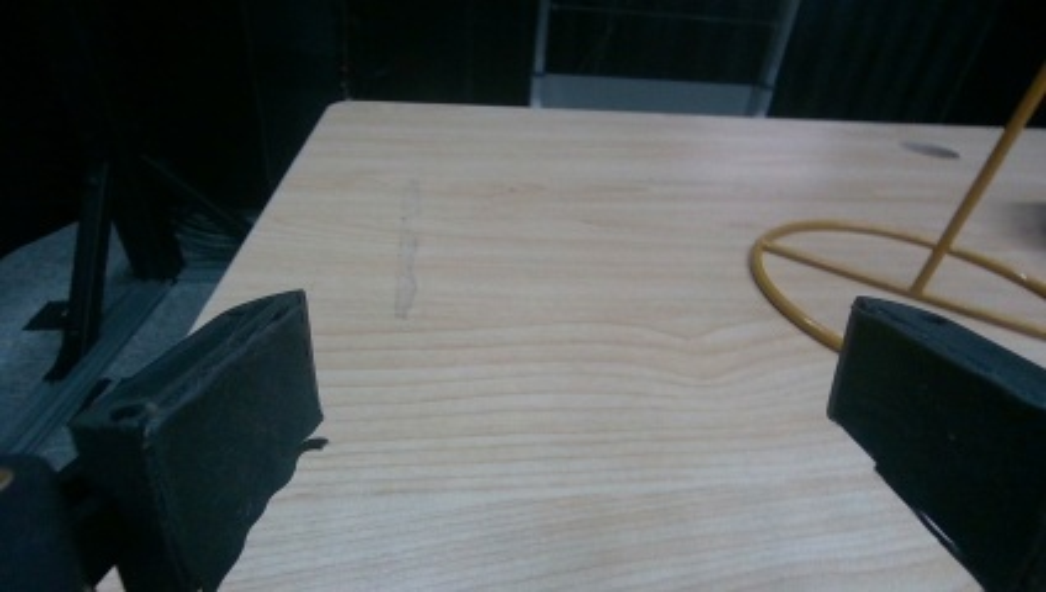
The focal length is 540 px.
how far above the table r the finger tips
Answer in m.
0.067 m
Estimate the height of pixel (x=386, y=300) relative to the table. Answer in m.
0.000 m
